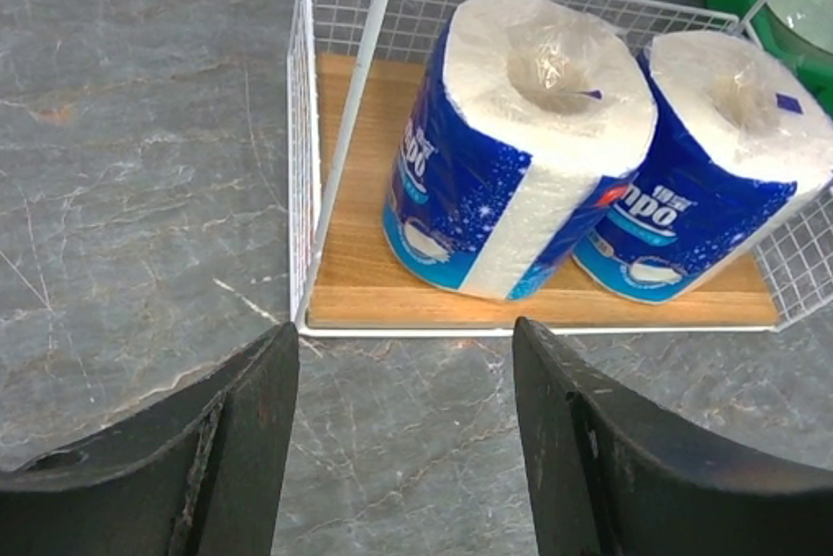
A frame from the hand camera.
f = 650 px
Q: If the items were numbered upward starting from the bottom of the picture, which of the bottom tier or the blue-white roll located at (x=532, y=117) gets the smaller number?
A: The bottom tier.
Q: From the camera's angle, does the bottom tier head right if it's pushed at the blue-white roll?
A: Yes.
Q: If a zoomed-in crop is centered on the bottom tier and I want it on the blue-white roll instead, which way do I slide the crop, left or right?
A: Right.
Q: If the photo is cropped starting at the upper edge, would the bottom tier be removed before the blue-white roll?
A: No.
